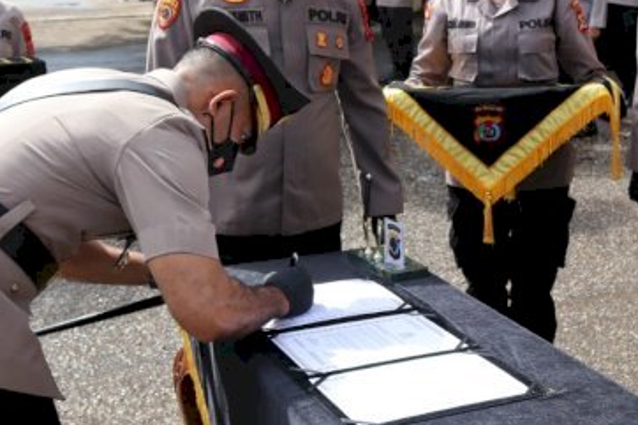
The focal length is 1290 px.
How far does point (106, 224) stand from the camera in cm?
274

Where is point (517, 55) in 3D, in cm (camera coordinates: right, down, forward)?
(82, -65, 529)

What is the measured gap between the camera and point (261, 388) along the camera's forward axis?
2788 mm

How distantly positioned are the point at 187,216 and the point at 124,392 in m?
2.88

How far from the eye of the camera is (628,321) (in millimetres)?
5891

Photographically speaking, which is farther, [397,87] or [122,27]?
[122,27]

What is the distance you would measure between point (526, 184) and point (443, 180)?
12.4ft

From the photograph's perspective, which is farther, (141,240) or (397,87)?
(397,87)

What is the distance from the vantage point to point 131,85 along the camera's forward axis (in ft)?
8.78

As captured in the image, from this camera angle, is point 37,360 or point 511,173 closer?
point 37,360

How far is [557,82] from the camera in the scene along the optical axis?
5.41 metres

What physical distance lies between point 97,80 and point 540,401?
3.70 feet

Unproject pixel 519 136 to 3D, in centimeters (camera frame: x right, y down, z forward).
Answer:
(80, -30, 509)

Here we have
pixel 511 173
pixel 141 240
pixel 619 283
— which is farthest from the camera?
pixel 619 283

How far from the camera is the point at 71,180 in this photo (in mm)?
2643

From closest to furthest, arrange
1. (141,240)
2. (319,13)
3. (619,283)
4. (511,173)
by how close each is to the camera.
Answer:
(141,240), (319,13), (511,173), (619,283)

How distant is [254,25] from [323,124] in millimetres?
402

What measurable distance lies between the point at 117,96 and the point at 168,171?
0.22 meters

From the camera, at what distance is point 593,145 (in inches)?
393

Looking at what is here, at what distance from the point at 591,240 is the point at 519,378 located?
475cm

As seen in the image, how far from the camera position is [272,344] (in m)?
2.94

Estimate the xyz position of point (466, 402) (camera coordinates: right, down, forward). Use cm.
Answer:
(29, 38, 257)

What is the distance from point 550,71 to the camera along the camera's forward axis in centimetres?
535
